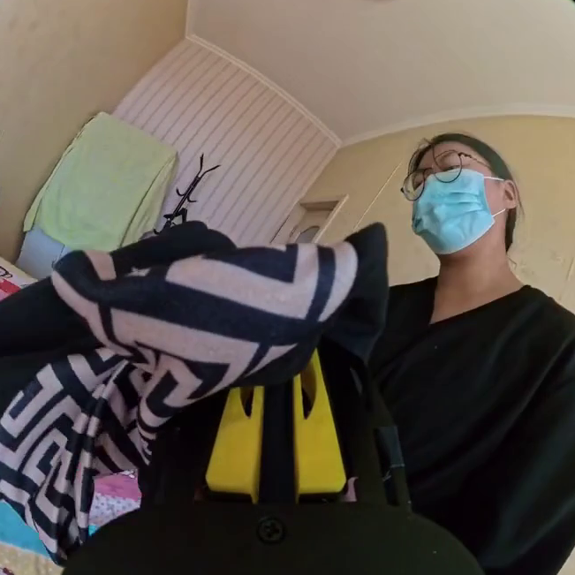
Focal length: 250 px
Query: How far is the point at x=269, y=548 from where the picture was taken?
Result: About 1.3 in from the camera.
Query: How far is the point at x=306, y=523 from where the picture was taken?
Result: About 1.5 in from the camera.
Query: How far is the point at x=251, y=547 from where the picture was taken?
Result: About 1.3 in from the camera.
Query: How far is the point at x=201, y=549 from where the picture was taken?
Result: About 1.2 in from the camera.
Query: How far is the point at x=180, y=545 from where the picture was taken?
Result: About 1.2 in from the camera.
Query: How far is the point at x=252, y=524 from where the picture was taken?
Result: About 1.5 in from the camera.
